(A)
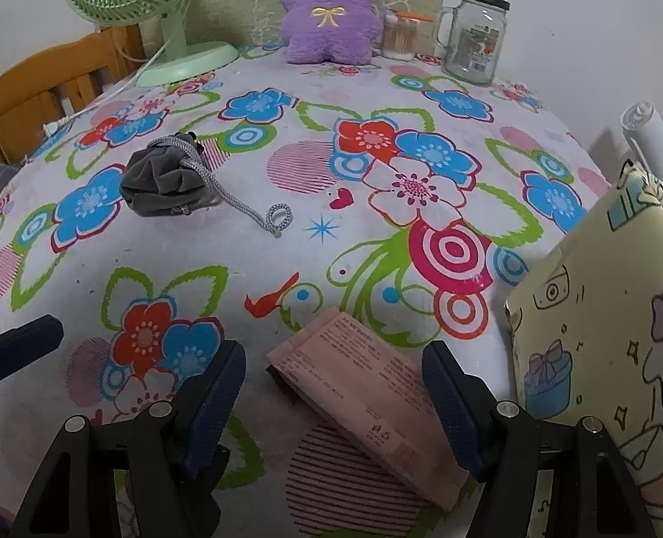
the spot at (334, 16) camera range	0.315 m
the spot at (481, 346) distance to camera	0.134 m
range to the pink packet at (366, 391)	0.114 m
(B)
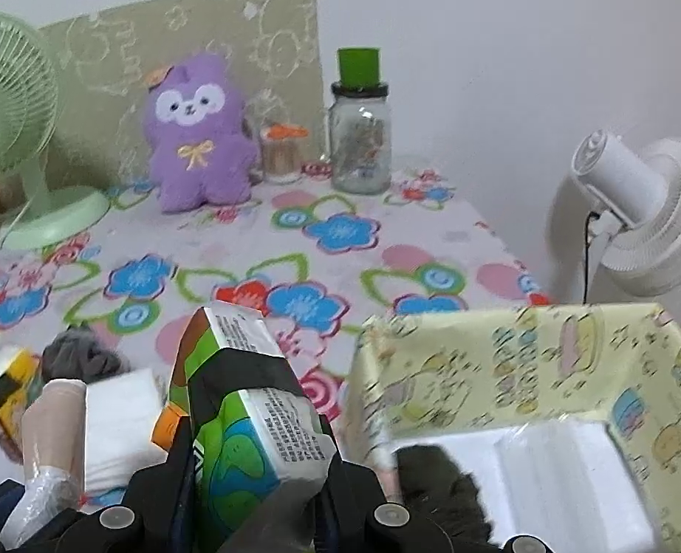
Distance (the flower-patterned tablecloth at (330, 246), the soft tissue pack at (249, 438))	0.399 m
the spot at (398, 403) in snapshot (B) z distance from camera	0.242 m
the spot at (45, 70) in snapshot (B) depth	0.384 m
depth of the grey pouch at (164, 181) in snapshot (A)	0.155 m
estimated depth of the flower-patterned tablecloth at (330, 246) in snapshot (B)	0.478 m
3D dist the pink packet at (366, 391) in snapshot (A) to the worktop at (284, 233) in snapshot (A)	0.097 m
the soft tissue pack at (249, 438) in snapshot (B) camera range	0.085 m
